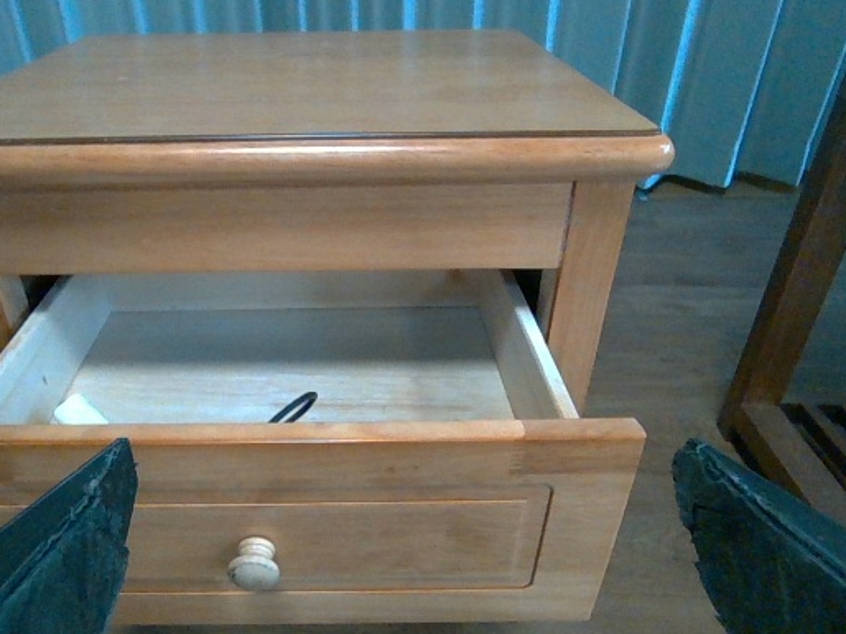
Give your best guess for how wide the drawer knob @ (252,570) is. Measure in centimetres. 2.3 centimetres
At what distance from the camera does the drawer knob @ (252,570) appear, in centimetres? 32.3 centimetres
